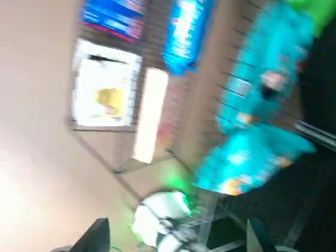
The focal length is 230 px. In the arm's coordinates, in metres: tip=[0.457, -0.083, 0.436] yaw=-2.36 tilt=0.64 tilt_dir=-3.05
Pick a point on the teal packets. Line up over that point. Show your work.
Teal packets: at (249, 156)
Where the gripper would land: (91, 88)
Gap right in the picture ≈ 0.084 m
Gap up in the picture ≈ 0.008 m (as if seen from straight overhead; perspective puts the point's pixel below the landing spot)
Picture right, in the arm's axes = (cos(yaw), sin(yaw)) = (cos(-2.36), sin(-2.36)) = (-0.710, -0.704)
Picture up, in the arm's axes = (-sin(yaw), cos(yaw)) = (0.704, -0.710)
Move = gap right · picture right + gap up · picture up = 0.084 · (-0.710, -0.704) + 0.008 · (0.704, -0.710) = (-0.054, -0.065) m
Target = tip + move = (0.457, -0.083) + (-0.054, -0.065) = (0.403, -0.148) m
Length of the move = √((-0.054)² + (-0.065)²) = 0.085 m
Lined up before the move (within 0.02 m)? 0.085 ≥ 0.02, so no
